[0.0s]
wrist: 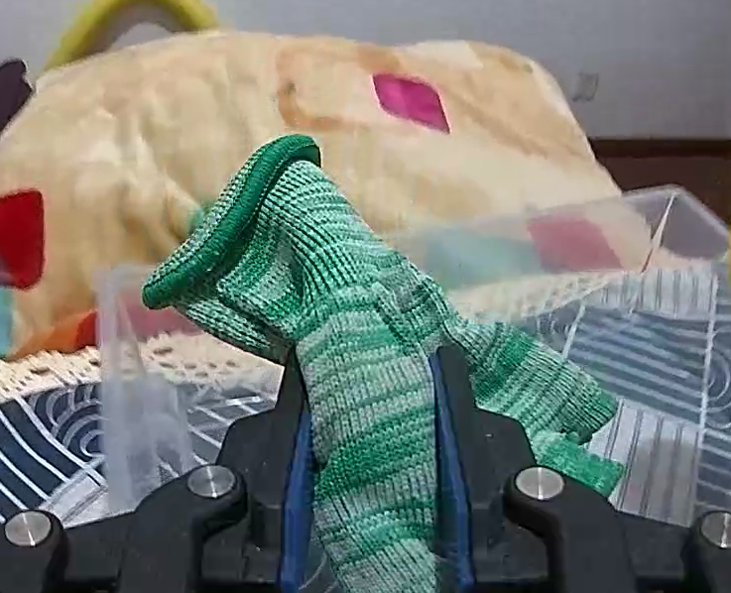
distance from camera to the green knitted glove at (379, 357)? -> ~11.2 cm
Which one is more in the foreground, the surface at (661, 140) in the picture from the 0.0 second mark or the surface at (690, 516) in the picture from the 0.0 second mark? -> the surface at (690, 516) in the picture from the 0.0 second mark
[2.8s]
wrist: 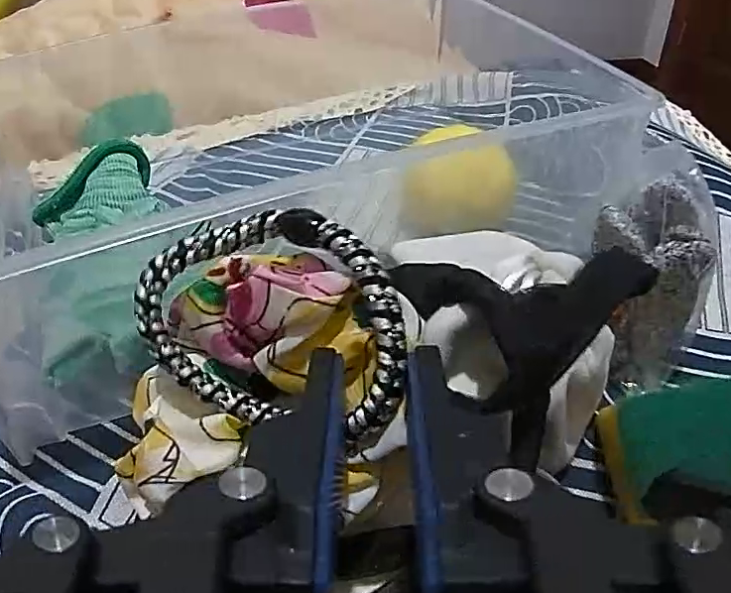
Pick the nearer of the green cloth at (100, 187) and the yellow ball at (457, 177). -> the yellow ball
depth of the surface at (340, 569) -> ~12.5 cm
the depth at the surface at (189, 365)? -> ~13.3 cm
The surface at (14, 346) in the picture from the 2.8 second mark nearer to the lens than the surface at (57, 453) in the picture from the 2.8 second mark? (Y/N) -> Y
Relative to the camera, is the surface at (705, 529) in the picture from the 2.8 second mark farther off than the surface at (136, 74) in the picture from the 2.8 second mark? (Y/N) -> N
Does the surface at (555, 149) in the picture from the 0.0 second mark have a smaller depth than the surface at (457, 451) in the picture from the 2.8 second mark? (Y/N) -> N
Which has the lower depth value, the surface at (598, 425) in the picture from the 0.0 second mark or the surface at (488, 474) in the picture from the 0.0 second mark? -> the surface at (488, 474) in the picture from the 0.0 second mark
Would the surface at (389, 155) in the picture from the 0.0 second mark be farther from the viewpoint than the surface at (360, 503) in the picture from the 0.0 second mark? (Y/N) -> Y
